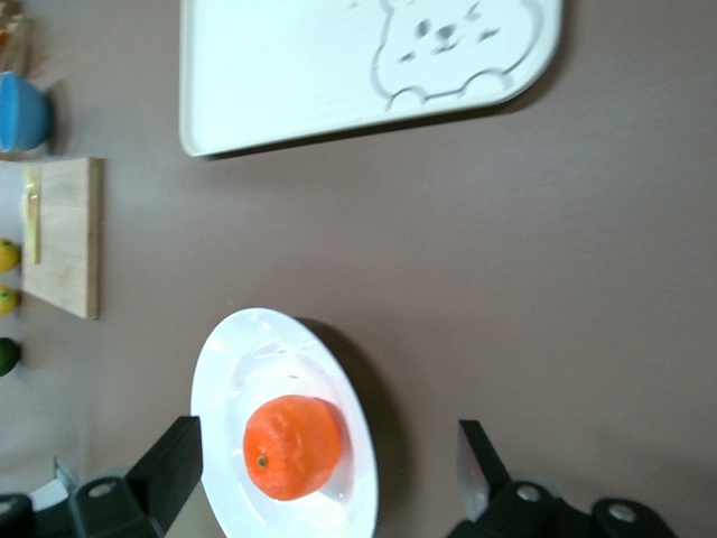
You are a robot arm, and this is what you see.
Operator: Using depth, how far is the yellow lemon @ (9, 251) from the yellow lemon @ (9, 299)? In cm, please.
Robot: ~11.3 centimeters
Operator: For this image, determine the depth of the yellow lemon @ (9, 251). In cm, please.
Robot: ~86.2 centimeters
